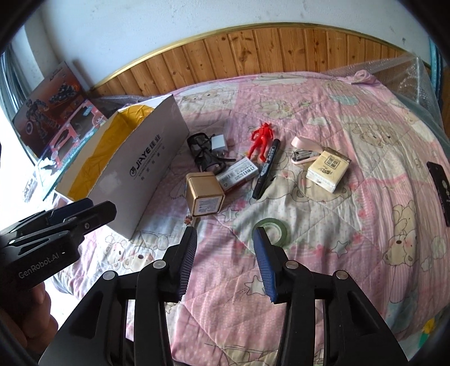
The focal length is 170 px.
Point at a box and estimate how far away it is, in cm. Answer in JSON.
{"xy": [205, 196], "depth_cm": 24.0}
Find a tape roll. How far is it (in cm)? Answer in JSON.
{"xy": [269, 221], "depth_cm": 24.1}
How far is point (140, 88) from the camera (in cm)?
66.3
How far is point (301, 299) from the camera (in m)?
0.054
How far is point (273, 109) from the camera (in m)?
0.416
